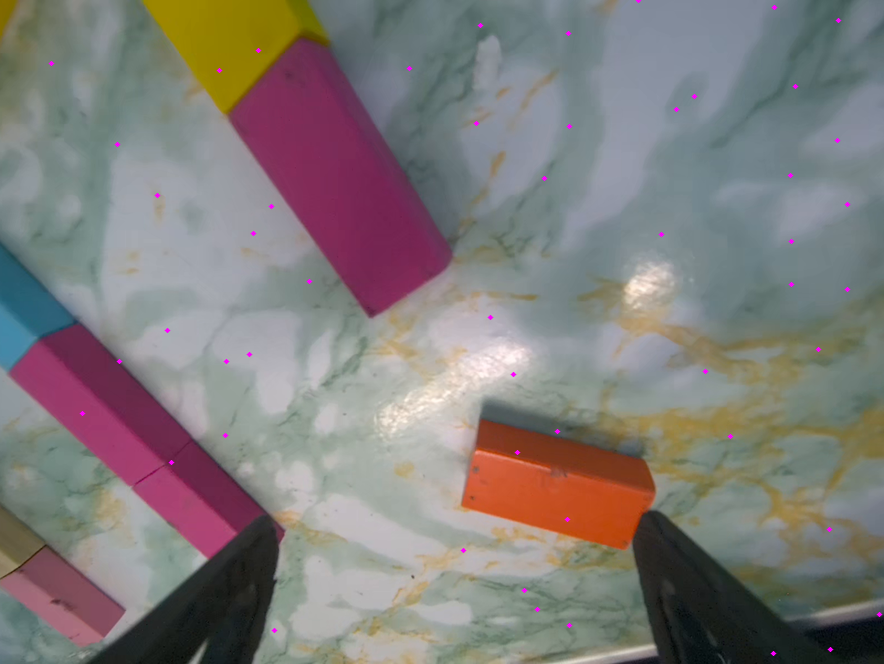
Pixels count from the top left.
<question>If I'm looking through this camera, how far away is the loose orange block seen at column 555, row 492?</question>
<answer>13 cm</answer>
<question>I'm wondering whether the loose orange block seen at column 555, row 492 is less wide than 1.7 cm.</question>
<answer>no</answer>
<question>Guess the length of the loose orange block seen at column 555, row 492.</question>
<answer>6 cm</answer>
